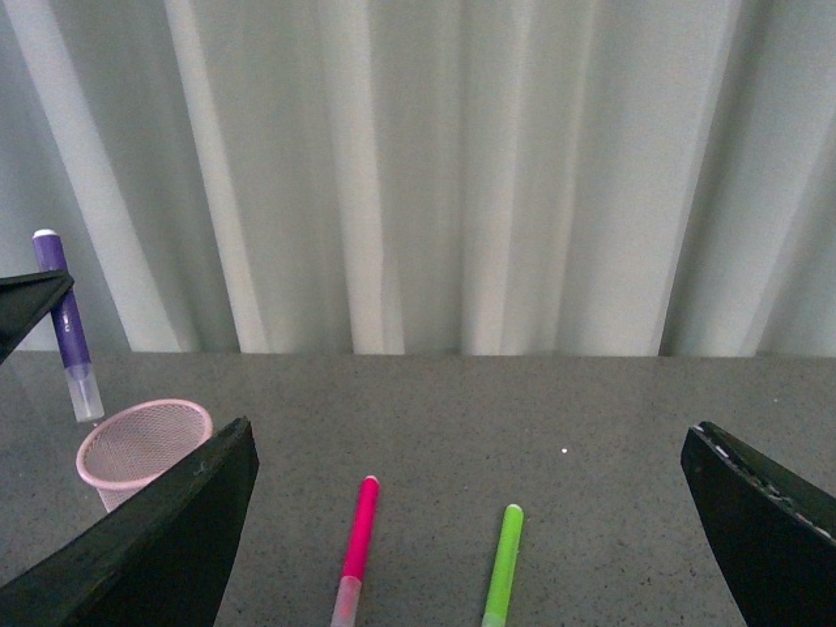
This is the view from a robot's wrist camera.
Suppose a detector swapped the horizontal pixel positions of the green pen at (510, 534) and the pink pen at (367, 499), with x growing rightward. Would the x-value it gives the pink pen at (367, 499) be too large or too small? too large
If grasping right here misses the pink pen at (367, 499), should the retry be further to the right or left in the camera view? left
